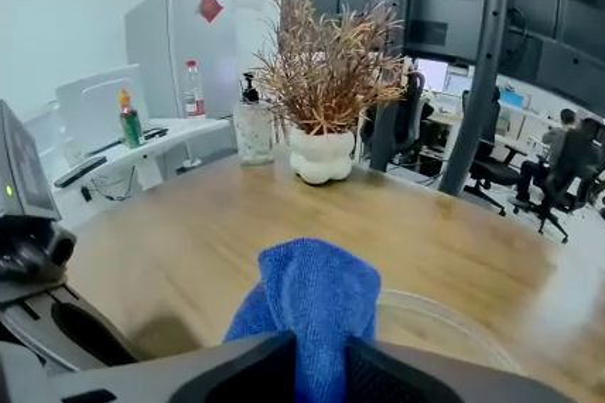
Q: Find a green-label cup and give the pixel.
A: Not in this picture.
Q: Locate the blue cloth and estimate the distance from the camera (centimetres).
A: (317, 280), 10.9 cm
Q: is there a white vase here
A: Yes.
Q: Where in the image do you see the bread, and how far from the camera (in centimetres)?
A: Not in view.
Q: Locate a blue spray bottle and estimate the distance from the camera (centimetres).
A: Not in this picture.
